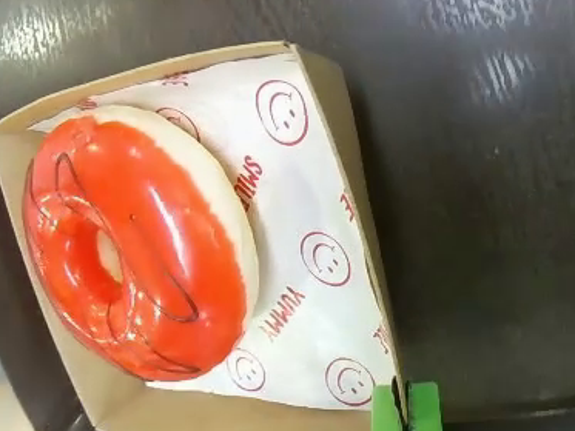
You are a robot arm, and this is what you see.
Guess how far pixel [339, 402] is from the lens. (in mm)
183

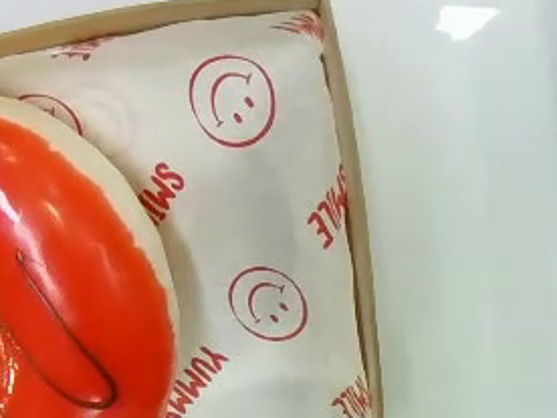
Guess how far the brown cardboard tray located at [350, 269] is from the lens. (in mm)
154

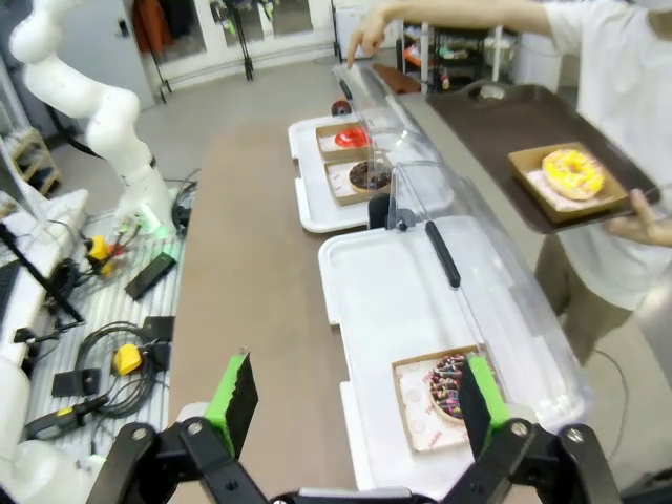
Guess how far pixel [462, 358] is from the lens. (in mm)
479

